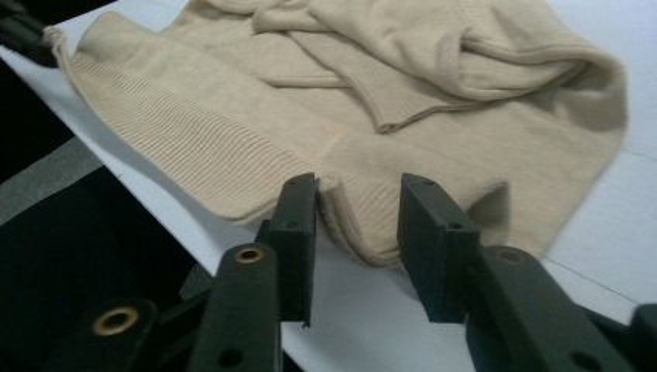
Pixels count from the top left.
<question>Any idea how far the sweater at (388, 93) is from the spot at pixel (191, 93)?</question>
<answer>About 5.6 in.</answer>
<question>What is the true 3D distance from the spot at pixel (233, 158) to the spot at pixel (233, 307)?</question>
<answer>About 5.7 in.</answer>
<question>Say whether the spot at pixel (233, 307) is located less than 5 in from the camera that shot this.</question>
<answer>Yep.</answer>
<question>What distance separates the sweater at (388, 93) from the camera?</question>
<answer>About 9.5 in.</answer>
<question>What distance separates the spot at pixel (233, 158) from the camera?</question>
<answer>About 7.5 in.</answer>
